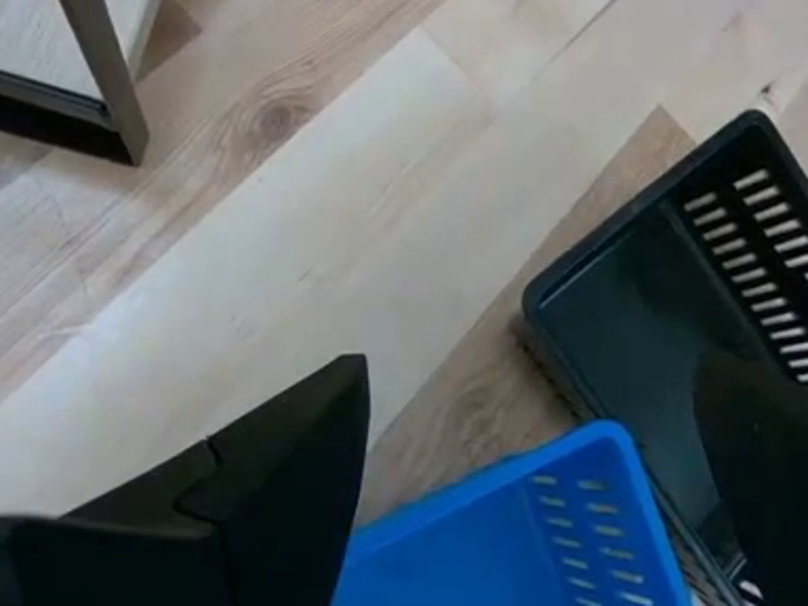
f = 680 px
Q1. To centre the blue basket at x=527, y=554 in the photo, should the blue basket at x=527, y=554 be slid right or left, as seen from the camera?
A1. left

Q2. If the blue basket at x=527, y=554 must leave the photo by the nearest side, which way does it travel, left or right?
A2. right

